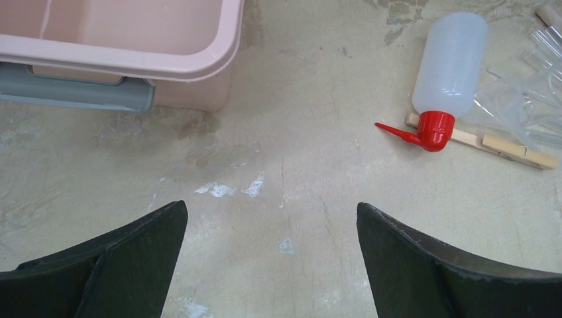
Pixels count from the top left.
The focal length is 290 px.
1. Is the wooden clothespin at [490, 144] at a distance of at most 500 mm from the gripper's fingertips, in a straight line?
Yes.
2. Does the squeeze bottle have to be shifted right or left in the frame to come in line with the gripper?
Left.
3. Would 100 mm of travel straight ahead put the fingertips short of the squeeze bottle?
Yes.
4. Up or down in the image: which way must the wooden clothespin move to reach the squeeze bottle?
Up.
